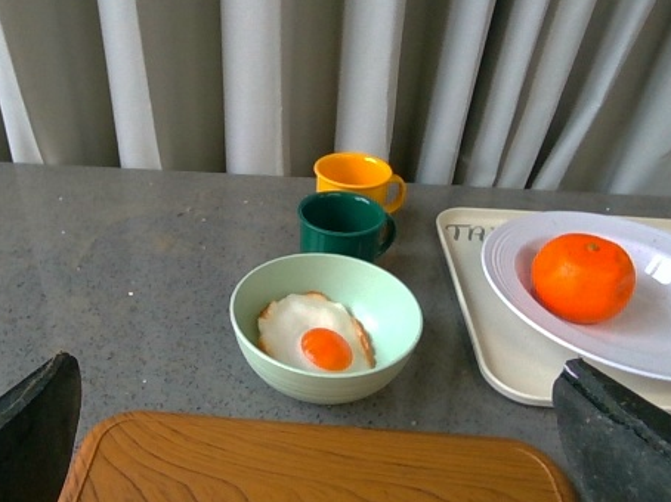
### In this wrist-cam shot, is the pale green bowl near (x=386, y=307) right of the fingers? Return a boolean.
True

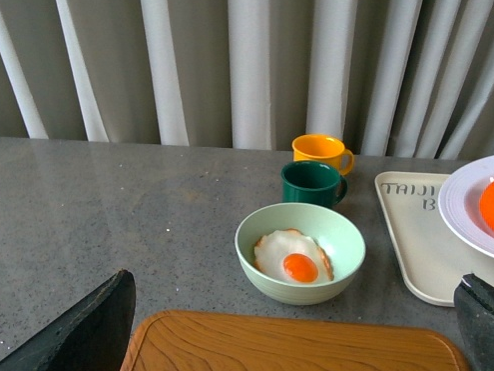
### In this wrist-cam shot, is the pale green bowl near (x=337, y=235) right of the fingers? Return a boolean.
True

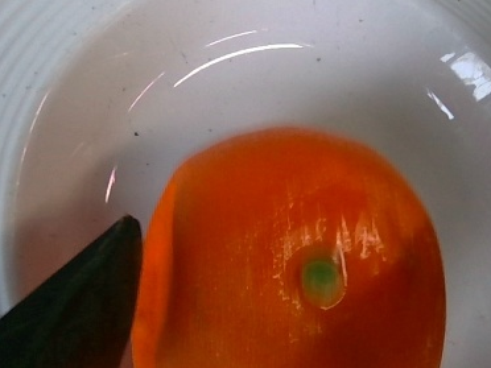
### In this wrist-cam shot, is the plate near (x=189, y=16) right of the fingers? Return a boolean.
False

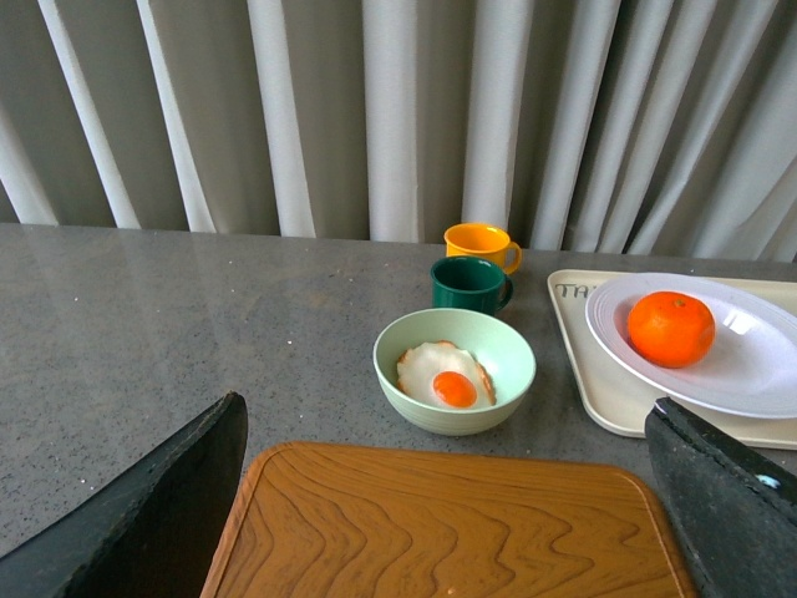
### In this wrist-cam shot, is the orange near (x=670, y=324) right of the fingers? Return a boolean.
True

